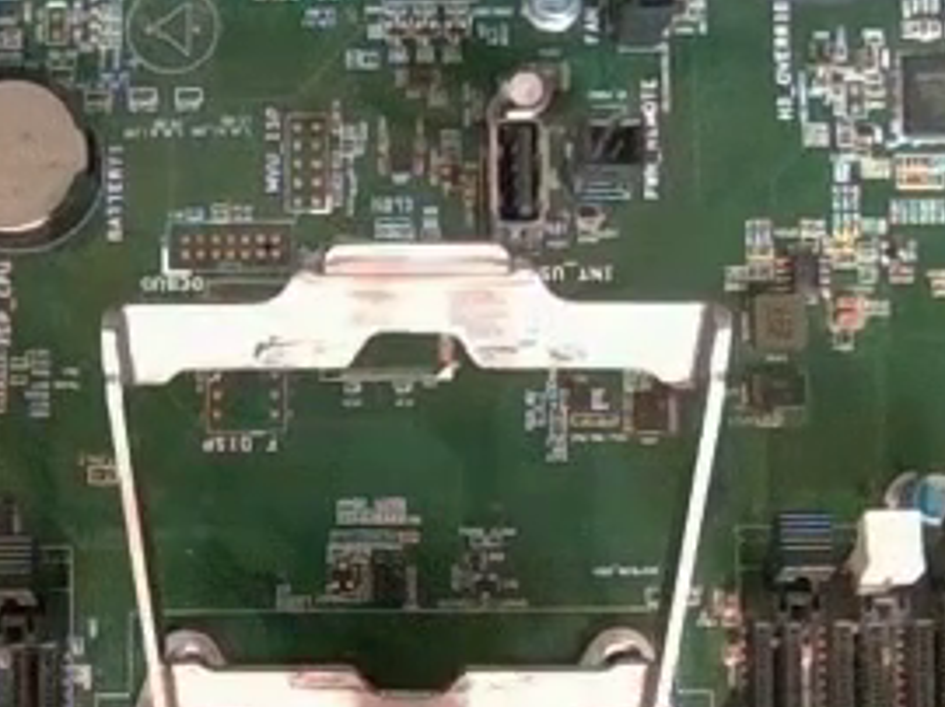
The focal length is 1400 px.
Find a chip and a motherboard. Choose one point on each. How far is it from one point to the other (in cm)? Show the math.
Chip: pixel (939, 82), depth: about 18.2 cm
Motherboard: pixel (908, 414), depth: about 18.0 cm
Gap across the image: about 4.4 cm
Depth gap = 18.2 - 18.0 = 0.2 cm
Straight-line distance = sqrt(gap across the image^2 + depth gap^2) = sqrt(4.4^2 + 0.2^2) = 4.4 cm
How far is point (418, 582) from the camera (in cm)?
18.1
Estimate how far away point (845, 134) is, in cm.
18.2
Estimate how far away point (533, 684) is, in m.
0.17
